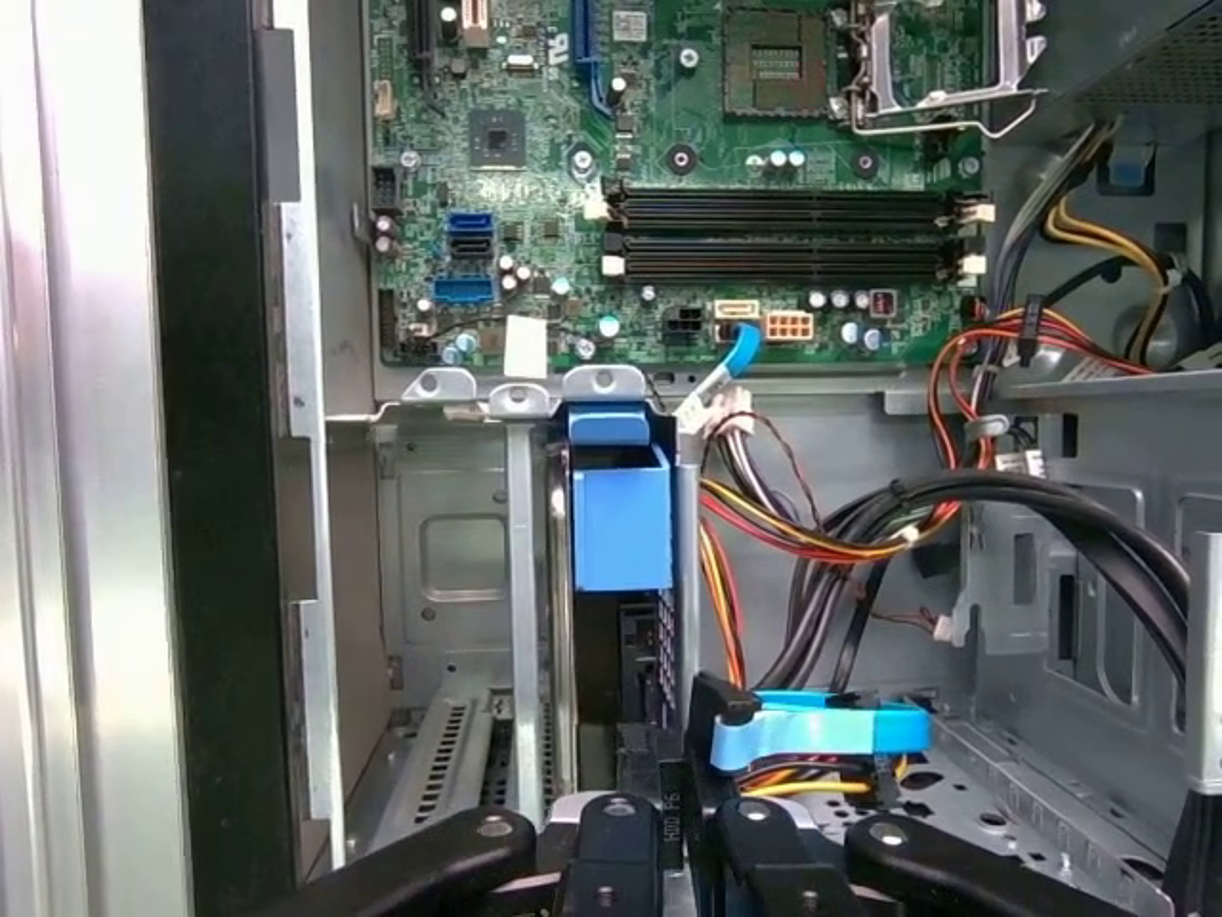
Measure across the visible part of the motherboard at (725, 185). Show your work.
True size ~ 24.9 cm
Edges: (371, 185), (980, 185)
Size in pixels = 980 - 371 = 609 px
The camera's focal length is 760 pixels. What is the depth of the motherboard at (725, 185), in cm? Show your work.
Depth = focal length * true size / size in pixels = 760 * 24.9 / 609 = 31.1 cm
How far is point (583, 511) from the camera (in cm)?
16.4
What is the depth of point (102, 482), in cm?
31.1
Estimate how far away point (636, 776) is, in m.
0.140
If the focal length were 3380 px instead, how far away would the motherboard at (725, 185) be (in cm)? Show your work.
Depth = focal length * true size / size in pixels = 3380 * 24.9 / 609 = 138.2 cm
